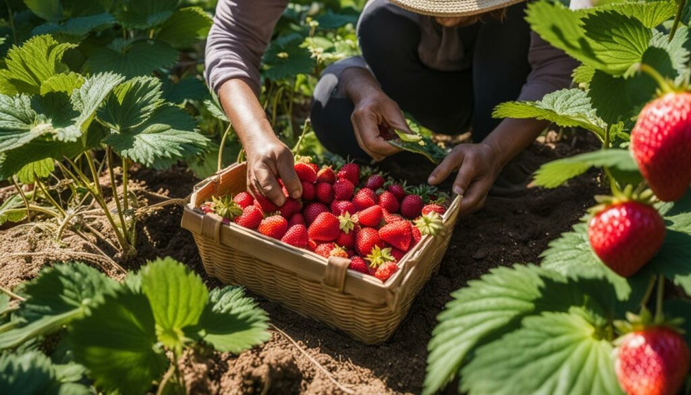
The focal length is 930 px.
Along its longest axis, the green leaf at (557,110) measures 3.1 inches.
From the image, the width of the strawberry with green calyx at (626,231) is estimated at 1.7 inches.
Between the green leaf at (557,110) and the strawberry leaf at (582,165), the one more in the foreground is the strawberry leaf.
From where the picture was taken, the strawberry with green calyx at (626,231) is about 20.7 inches away.
